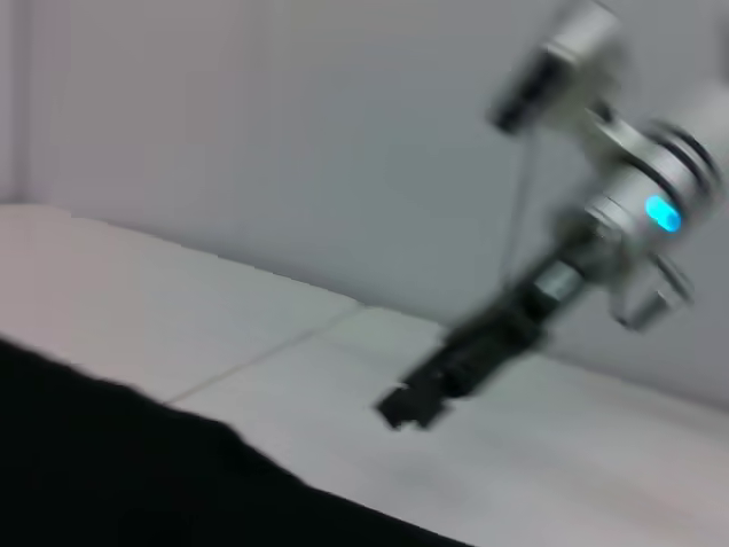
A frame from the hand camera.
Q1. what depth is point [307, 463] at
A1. 490 mm.

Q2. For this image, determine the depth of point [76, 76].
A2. 977 mm.

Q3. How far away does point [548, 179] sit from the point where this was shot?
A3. 773 mm.

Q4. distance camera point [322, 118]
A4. 858 mm.

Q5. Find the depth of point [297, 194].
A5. 896 mm.

